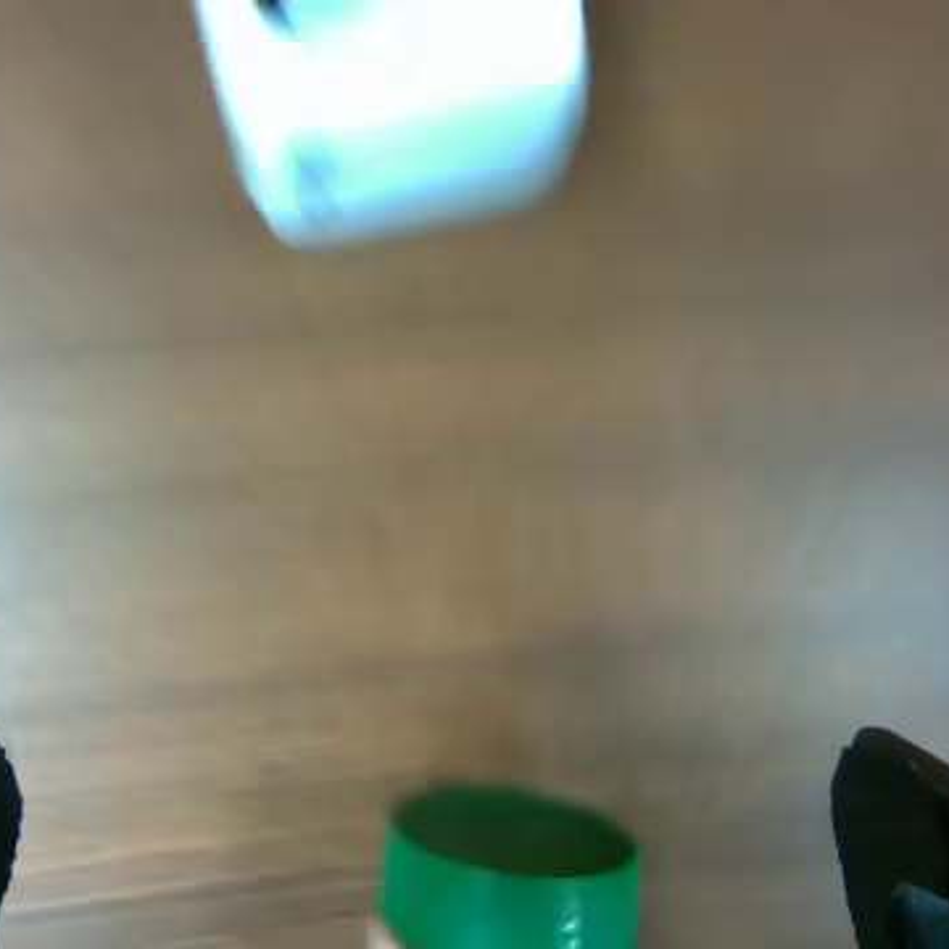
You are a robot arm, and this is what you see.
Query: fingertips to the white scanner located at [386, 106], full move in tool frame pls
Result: 0.010 m to the left, 0.062 m up and 0.148 m forward
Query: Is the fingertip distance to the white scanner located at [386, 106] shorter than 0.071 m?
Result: no
